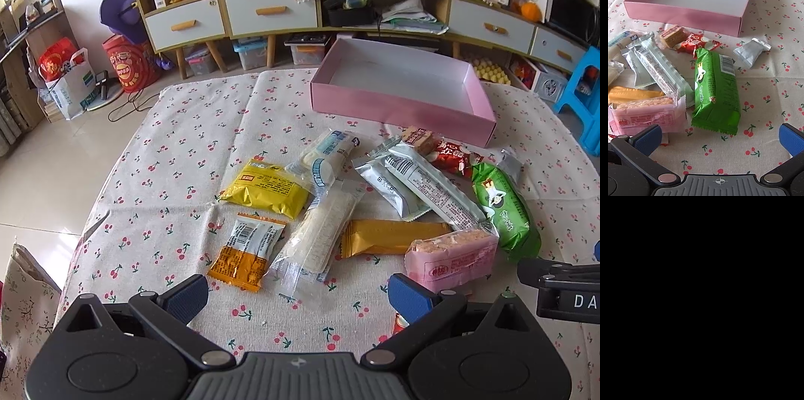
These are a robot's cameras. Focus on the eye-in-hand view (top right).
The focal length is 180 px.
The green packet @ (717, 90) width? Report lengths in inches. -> 2.2 inches
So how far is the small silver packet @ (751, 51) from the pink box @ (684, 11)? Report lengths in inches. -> 5.6 inches
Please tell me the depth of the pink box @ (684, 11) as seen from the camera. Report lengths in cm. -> 30.6 centimetres
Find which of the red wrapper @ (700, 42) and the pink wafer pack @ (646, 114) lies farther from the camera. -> the red wrapper
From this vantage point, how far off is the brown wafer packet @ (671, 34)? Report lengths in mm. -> 281 millimetres
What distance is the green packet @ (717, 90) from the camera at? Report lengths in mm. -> 200 millimetres
